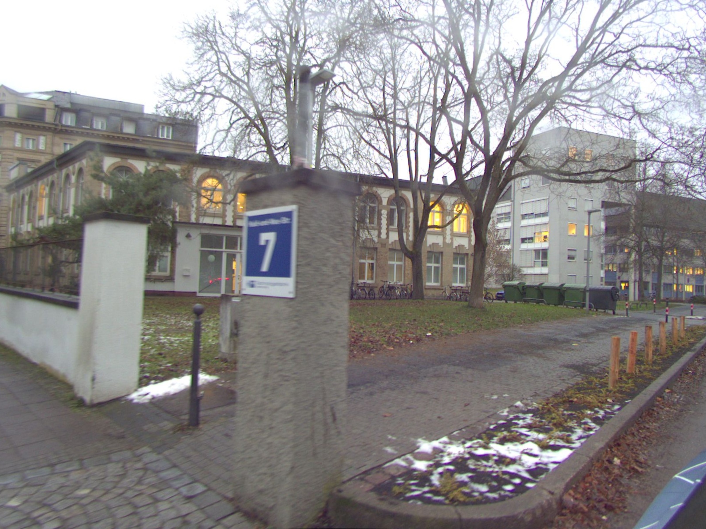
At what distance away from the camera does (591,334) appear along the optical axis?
1105 cm

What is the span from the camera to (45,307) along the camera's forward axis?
591cm

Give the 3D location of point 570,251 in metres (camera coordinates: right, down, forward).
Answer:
(26.25, -1.45, 53.78)

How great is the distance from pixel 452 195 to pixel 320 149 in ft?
96.4

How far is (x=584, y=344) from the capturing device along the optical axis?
365 inches

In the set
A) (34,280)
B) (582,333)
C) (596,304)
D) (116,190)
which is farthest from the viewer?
(596,304)

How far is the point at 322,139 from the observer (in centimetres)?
261

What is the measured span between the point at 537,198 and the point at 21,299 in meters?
58.4

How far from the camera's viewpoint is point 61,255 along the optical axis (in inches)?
237

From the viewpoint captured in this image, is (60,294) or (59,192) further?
(59,192)

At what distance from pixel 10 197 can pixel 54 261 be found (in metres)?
38.6

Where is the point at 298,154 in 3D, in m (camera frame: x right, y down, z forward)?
(-0.35, -0.67, 2.75)

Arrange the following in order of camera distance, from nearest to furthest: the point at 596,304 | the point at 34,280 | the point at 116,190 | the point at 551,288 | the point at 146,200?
1. the point at 34,280
2. the point at 146,200
3. the point at 116,190
4. the point at 596,304
5. the point at 551,288

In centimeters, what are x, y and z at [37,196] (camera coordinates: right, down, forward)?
(-2200, -455, 2978)

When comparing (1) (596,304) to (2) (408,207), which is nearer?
(1) (596,304)

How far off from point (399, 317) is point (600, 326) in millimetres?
5778

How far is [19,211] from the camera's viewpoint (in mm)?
33373

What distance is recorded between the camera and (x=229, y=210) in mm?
25419

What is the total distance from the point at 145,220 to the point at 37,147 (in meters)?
51.6

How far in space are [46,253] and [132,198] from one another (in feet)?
39.4

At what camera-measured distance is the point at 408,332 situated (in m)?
9.66

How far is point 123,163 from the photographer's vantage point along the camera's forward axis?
23.4 m

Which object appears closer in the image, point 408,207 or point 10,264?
point 10,264
